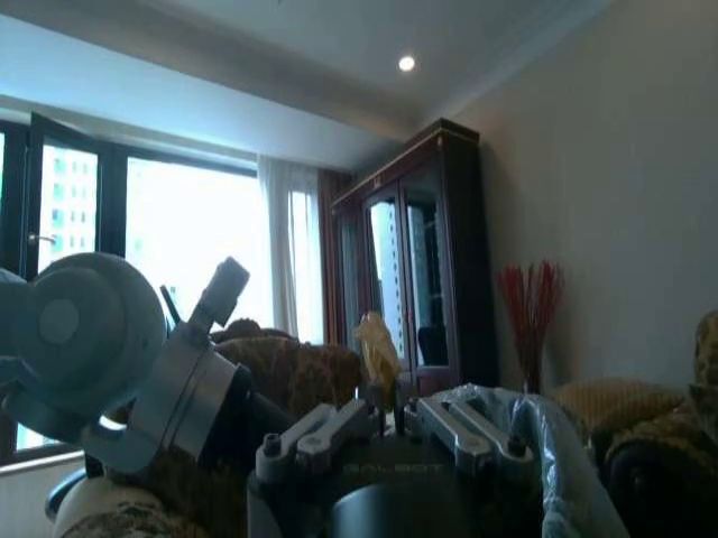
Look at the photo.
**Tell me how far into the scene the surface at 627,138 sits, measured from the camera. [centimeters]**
Somewhere near 197.6 centimeters.

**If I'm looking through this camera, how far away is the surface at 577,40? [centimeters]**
That's 222.4 centimeters.

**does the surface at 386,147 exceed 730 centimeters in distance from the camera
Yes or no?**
No

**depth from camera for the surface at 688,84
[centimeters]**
Close to 177.7 centimeters.

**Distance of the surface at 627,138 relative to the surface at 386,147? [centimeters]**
About 203.1 centimeters, straight-line.

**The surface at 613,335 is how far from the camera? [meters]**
Looks like 1.988 meters.

